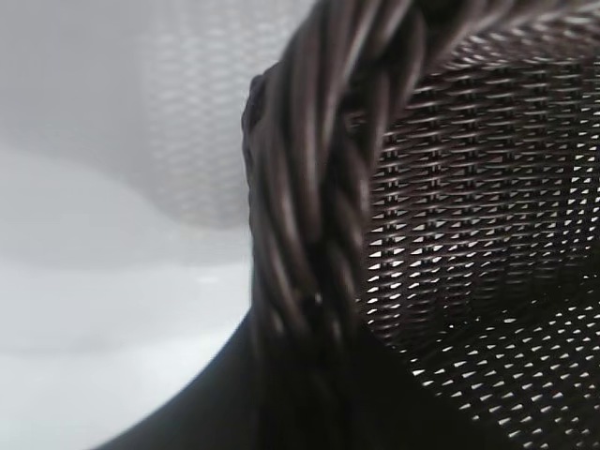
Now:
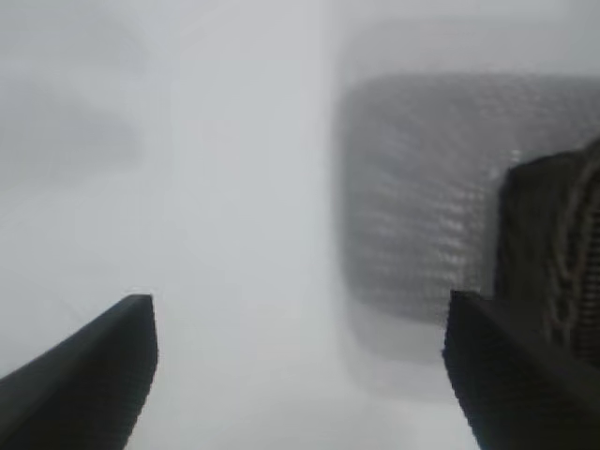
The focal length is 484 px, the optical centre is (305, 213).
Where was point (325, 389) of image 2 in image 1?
[16, 315]
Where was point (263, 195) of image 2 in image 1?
out of view
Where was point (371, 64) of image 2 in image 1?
out of view
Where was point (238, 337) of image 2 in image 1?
out of view
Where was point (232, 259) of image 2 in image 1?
out of view
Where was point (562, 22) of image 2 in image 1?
out of view
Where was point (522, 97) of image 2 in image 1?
out of view
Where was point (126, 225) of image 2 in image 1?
out of view
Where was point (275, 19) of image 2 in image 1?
out of view
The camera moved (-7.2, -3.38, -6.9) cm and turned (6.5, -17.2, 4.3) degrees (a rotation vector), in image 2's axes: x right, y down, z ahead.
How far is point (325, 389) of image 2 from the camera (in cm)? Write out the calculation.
Match in image 1: (16, 315)
Lens distortion: small
Corrected for the turn = (16, 315) rotated by (-6.5, 17.2, -4.3) degrees = (191, 373)
Shift in x = 191 - 325 = -134 px
Pixels from centre = 191 - 305 = -114 px
Depth = (focal length * move right - pixels from centre * move ahead) / shift = (484 * (-7.2) - (-114) * (-6.9)) / (-134) = (-3484.8 - 786.6) / (-134) = -4271.4 / (-134) = 31.9 cm
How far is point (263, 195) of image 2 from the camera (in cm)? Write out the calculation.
Match in image 1: out of view, so can't triangulate
Estimated depth ≈ 29.6 cm
